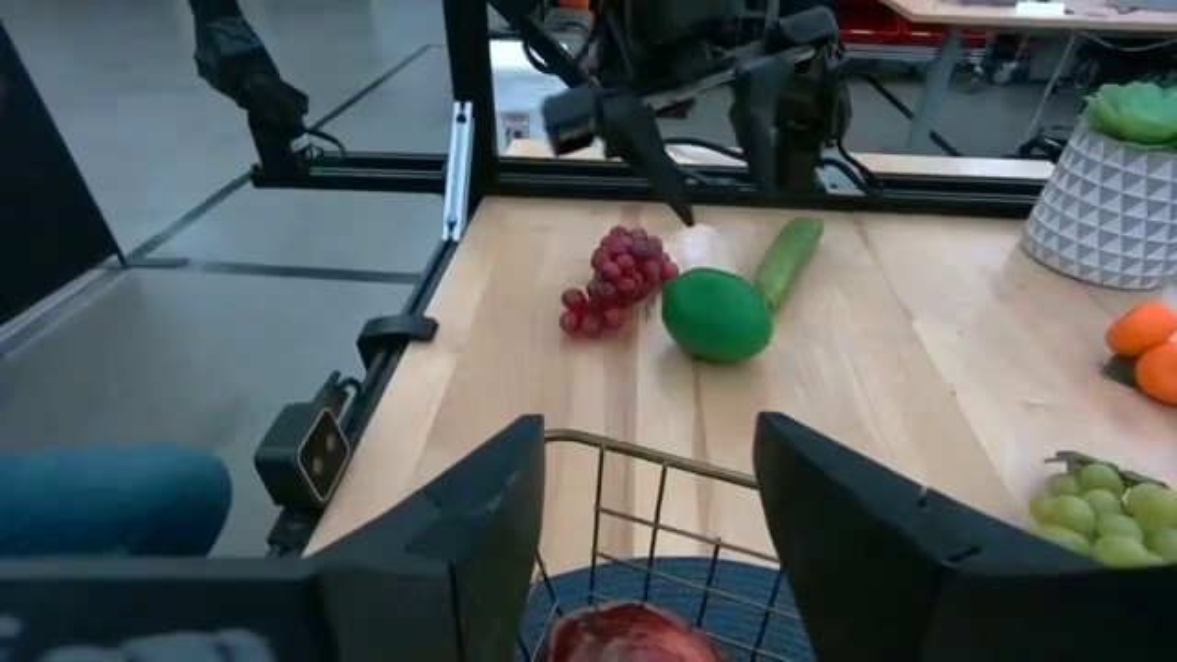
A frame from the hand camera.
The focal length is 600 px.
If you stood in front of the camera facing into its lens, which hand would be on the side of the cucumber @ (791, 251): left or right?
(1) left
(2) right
1
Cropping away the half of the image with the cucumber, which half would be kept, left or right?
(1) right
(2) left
2
